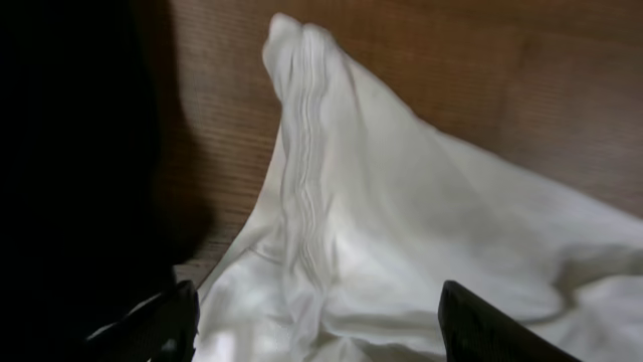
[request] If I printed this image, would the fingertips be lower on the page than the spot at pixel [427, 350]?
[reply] No.
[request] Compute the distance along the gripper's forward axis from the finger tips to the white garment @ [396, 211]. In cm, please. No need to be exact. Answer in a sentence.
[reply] The white garment @ [396, 211] lies ahead of the gripper tips, along the gripper axis, by 6 centimetres.
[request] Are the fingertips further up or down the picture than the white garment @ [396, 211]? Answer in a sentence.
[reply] In the picture, the fingertips appear further down.
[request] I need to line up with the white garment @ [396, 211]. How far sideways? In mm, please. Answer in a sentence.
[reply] I need to move sideways to line up with the white garment @ [396, 211], and the move is 35 millimetres right.
